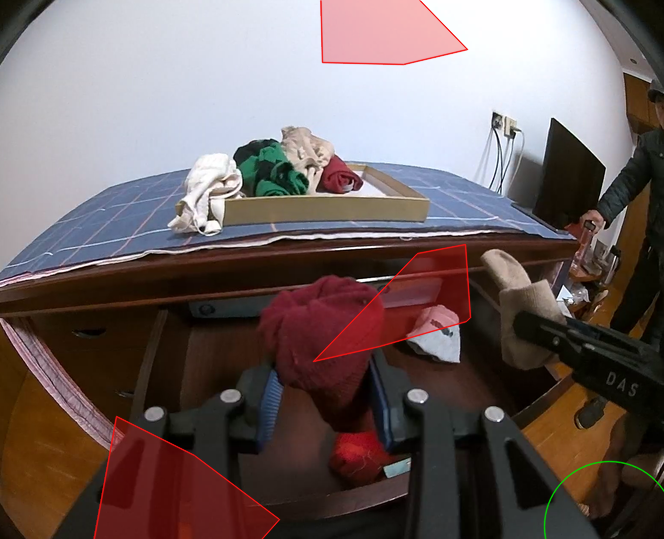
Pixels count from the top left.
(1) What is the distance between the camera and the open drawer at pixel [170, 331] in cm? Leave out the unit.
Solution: 24.8
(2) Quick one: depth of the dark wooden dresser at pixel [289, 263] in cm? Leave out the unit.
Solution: 24.7
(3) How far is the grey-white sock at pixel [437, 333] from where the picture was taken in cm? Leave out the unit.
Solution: 33.5
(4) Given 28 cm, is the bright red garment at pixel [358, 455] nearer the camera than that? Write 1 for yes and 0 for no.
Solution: 1
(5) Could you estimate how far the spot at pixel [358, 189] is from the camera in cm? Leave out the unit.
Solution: 43.3
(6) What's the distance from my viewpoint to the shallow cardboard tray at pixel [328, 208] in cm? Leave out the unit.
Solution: 28.9
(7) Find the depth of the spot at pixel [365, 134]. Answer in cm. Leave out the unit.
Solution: 76.6
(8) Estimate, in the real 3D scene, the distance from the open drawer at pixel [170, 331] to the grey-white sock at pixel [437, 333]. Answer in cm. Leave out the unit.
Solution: 33.9
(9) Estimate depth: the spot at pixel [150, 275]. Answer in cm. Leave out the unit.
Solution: 21.2
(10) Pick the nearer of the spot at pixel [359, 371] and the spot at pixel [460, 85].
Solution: spot at pixel [359, 371]
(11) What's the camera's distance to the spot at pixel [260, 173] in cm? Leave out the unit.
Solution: 30.4
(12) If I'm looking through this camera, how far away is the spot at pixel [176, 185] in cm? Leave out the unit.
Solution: 47.2
